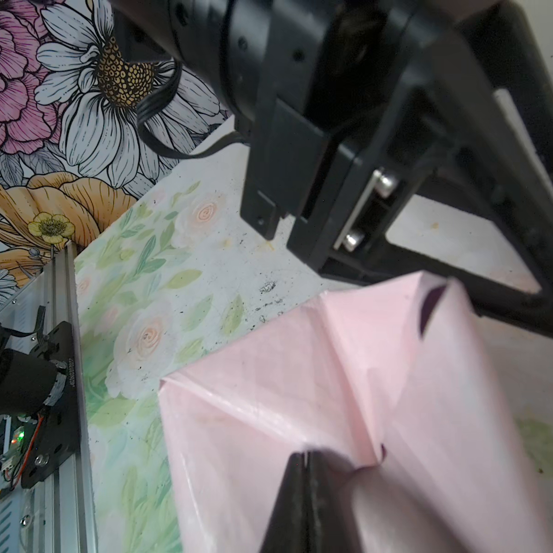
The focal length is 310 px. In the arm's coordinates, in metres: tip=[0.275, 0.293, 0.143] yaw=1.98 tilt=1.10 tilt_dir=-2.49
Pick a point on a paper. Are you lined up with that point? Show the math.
Paper: at (278, 383)
Going straight down, the gripper lands at: (390, 490)
Offset right in the picture ≈ -0.009 m
Offset up in the picture ≈ 0.026 m
Picture right, in the arm's axes = (cos(yaw), sin(yaw)) = (cos(1.98), sin(1.98)) = (-0.398, 0.917)
Picture up, in the arm's axes = (-sin(yaw), cos(yaw)) = (-0.917, -0.398)
Move = offset right × picture right + offset up × picture up = -0.009 × (-0.398, 0.917) + 0.026 × (-0.917, -0.398) = (-0.020, -0.019) m
Target = tip + move = (0.275, 0.293) + (-0.020, -0.019) = (0.255, 0.274) m
Distance to move = √((-0.020)² + (-0.019)²) = 0.028 m
Lined up (within 0.02 m)? 0.028 ≥ 0.02, so no
